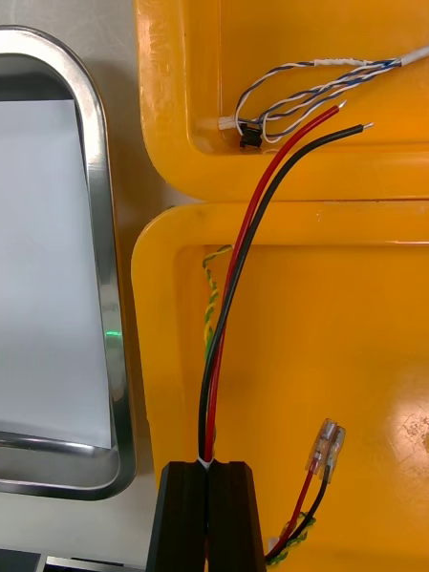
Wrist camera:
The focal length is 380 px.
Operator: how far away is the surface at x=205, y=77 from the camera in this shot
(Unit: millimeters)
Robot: 152
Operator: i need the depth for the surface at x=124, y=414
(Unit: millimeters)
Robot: 210
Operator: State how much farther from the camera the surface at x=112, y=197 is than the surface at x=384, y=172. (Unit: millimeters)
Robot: 49
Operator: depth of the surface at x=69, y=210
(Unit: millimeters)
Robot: 203
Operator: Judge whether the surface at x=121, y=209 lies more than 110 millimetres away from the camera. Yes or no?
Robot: yes
